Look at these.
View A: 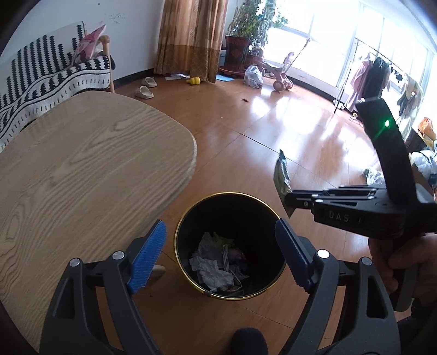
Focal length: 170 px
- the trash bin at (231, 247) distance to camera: 50.4 cm
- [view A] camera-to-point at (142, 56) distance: 148.7 cm
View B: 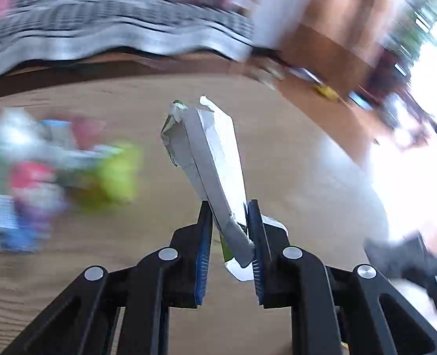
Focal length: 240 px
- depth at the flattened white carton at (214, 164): 10.7 cm
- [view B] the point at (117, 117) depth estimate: 37.9 cm
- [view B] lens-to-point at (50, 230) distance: 22.4 cm
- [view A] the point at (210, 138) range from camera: 96.6 cm
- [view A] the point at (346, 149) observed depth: 118.9 cm
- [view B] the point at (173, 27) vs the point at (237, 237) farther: the point at (173, 27)
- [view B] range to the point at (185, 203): 29.9 cm
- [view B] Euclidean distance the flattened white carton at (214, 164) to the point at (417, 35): 266.4 cm
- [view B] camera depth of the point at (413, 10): 131.9 cm
